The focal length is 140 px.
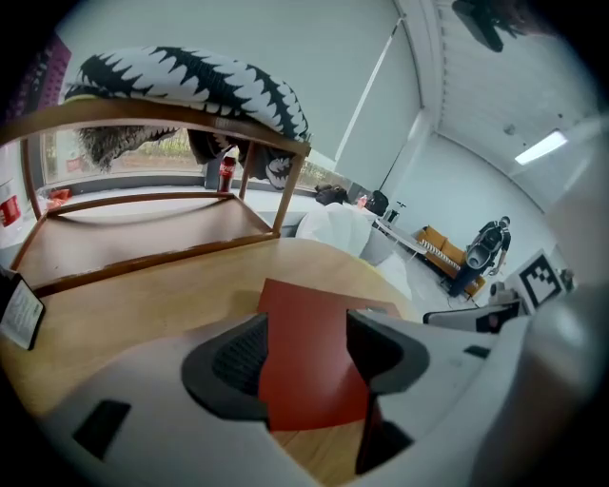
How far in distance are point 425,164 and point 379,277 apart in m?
3.708

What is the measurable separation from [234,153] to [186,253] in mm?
773

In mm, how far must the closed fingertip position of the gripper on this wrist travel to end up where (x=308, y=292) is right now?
93

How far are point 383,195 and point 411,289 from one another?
159.9cm

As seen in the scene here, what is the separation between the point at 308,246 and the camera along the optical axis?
387 mm

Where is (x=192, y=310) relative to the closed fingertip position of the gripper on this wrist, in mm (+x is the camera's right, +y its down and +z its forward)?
(-152, 33, 31)

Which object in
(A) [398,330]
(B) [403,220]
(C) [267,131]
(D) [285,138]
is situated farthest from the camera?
(B) [403,220]

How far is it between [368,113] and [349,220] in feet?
3.275

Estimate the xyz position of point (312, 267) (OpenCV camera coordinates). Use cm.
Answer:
(1.0, 5.8, 31.5)

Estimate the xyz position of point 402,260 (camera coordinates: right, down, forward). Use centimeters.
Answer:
(152.6, 29.6, 206.0)

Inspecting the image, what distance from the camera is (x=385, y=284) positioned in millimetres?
369

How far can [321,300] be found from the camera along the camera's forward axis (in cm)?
19.7

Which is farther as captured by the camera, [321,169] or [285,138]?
[321,169]

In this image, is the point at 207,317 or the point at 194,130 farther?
the point at 194,130

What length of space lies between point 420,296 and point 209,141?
2.053 metres

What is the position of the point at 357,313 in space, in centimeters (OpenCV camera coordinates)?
(3.3, 4.8, 8.7)

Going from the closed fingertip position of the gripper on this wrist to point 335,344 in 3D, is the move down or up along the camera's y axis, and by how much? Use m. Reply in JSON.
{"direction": "down", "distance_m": 0.069}

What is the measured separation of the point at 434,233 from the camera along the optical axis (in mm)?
2535

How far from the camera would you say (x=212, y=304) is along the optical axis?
0.160m

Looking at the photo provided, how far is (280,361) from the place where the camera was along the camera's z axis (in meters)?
0.115

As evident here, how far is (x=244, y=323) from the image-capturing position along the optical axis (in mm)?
71

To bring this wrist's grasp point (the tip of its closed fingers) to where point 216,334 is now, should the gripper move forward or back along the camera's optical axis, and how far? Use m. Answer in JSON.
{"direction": "back", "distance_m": 0.054}

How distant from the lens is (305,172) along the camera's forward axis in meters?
1.223

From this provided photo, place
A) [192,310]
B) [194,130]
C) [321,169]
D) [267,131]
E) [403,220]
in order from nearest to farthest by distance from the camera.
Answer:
[192,310] < [267,131] < [194,130] < [321,169] < [403,220]

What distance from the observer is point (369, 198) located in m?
2.248

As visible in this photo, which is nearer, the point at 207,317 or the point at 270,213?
the point at 207,317

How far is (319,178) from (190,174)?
1.086 m
